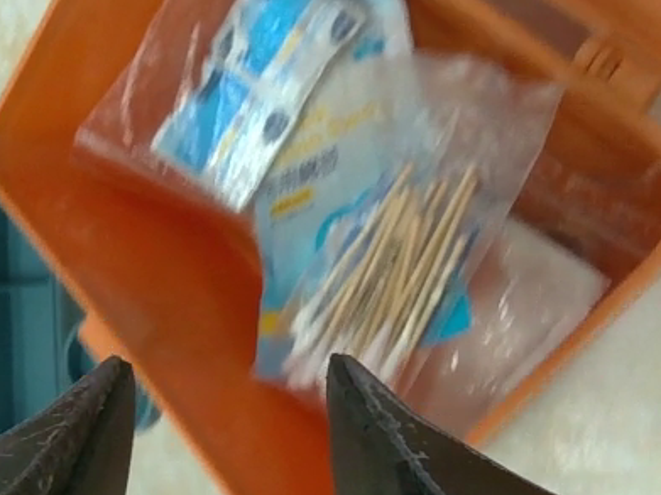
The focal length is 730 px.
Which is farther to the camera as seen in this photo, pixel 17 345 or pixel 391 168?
pixel 17 345

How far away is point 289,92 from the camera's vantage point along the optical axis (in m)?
0.31

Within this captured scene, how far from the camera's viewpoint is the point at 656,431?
0.28 m

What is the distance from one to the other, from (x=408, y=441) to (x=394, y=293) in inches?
6.43

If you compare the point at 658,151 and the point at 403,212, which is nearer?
the point at 658,151

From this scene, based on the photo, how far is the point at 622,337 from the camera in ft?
0.95

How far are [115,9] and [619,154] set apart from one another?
195mm

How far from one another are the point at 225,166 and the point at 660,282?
0.18 m

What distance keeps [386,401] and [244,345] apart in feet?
0.61

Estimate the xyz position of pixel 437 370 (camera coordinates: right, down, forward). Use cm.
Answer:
(4.0, 4.7, 28.3)

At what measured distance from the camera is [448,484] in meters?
0.08

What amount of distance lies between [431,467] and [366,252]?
0.591ft

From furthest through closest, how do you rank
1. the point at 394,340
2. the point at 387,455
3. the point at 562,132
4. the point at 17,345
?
the point at 17,345 → the point at 562,132 → the point at 394,340 → the point at 387,455

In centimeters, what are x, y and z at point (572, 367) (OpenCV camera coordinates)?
(9.4, 4.8, 29.8)

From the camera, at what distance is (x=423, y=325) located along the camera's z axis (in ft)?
0.83

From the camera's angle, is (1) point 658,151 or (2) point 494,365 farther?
(2) point 494,365

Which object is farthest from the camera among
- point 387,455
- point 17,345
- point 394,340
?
point 17,345

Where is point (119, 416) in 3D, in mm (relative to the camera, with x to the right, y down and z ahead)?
(-36, 29, 119)

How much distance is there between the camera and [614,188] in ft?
0.90

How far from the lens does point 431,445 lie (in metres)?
0.10

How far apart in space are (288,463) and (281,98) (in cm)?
14.9

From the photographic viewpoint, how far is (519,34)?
0.613 feet

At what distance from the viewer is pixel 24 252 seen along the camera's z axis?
1.459ft
